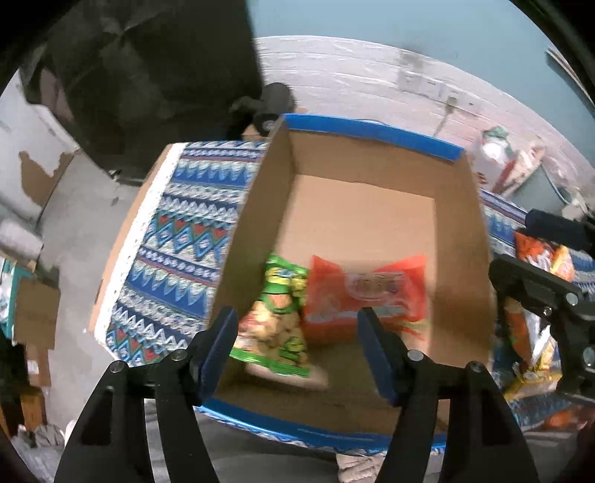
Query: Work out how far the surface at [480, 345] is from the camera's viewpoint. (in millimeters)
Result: 133 mm
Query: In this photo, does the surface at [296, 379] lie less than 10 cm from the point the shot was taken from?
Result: No
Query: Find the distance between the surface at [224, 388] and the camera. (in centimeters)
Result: 18.3 cm
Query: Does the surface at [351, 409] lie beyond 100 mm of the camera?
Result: Yes
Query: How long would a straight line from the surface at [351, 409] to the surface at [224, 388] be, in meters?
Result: 0.132 m
